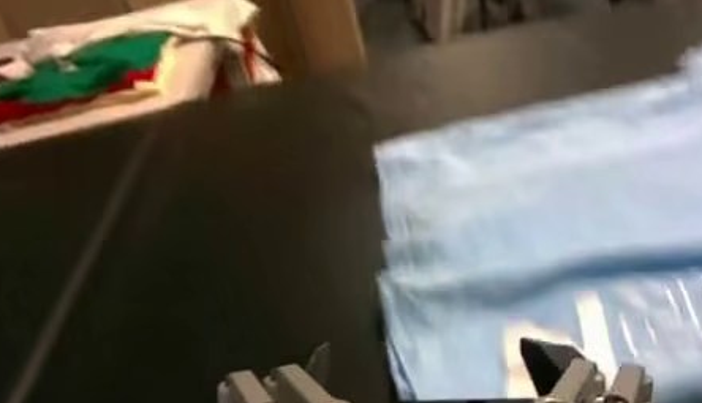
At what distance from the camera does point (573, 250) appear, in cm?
33.1 centimetres
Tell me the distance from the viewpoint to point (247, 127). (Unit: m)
0.604 metres
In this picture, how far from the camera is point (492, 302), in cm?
32.0 centimetres
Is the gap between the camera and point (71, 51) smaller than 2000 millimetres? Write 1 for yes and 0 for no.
1
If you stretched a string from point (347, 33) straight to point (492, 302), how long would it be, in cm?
138.0 centimetres
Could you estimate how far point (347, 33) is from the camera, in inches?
62.1 inches
